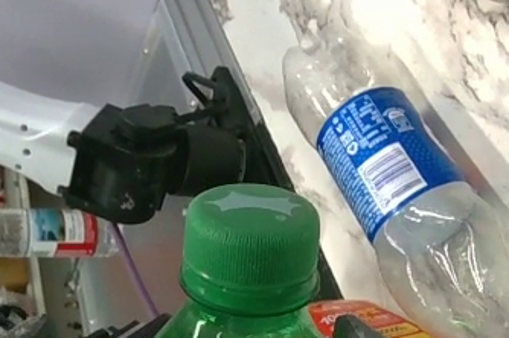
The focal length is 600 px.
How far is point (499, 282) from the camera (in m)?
0.26
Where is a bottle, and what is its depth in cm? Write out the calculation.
Location: (448, 268)
Endpoints: (372, 244), (471, 189)
Size in the image = √((471 - 372)² + (244 - 189)²) = 113 px
Physical size ≈ 5.3 cm
Distance from the camera = focal length × physical size / size in the image = 600 × 5.3 / 113 = 28.1 cm
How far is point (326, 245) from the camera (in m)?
0.43
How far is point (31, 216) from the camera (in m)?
0.77
